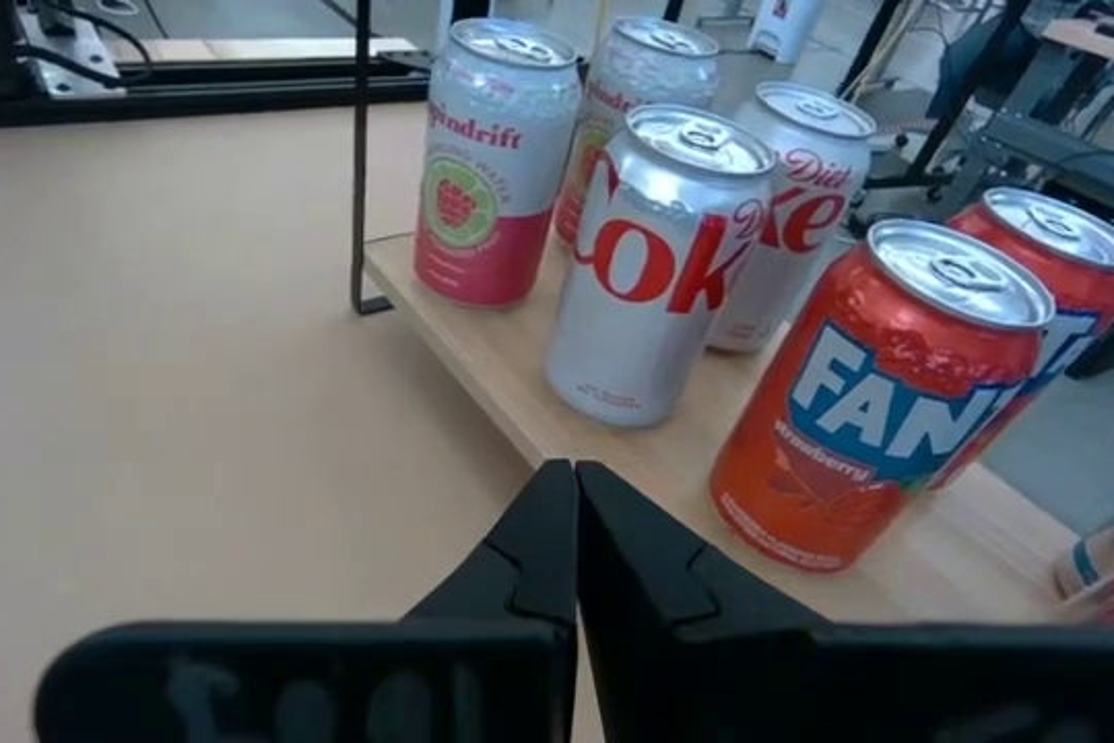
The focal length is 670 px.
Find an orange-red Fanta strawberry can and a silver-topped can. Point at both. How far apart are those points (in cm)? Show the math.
Orange-red Fanta strawberry can: pixel (908, 351), depth: about 18.4 cm
Silver-topped can: pixel (506, 85), depth: about 27.5 cm
Offset in the image plane: about 15.9 cm
Depth offset = 27.5 - 18.4 = 9.1 cm
Straight-line distance = sqrt(offset in the image plane^2 + depth offset^2) = sqrt(15.9^2 + 9.1^2) = 18.3 cm
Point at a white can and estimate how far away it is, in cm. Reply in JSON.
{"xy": [679, 184], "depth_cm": 22.6}
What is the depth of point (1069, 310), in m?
0.23
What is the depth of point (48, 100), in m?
0.49
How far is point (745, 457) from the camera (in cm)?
24.6
